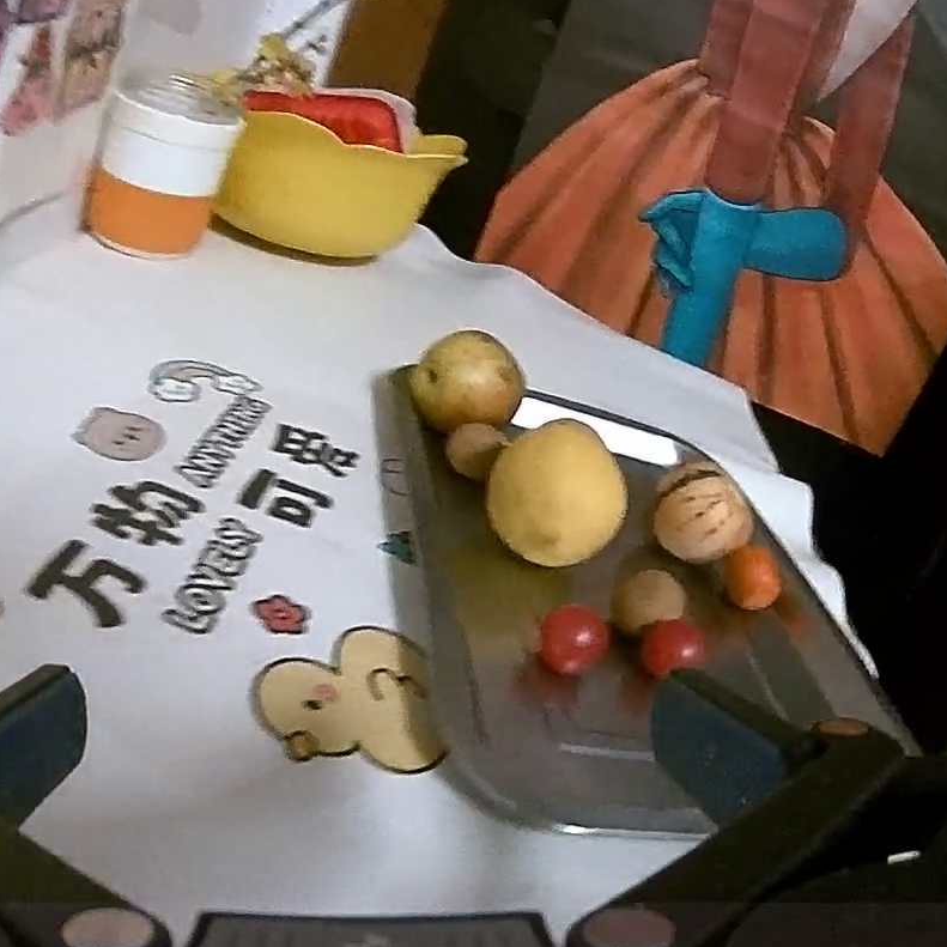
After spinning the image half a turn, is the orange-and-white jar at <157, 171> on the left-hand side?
no
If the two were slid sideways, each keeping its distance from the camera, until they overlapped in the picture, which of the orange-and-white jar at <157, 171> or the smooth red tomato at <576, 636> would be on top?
the smooth red tomato
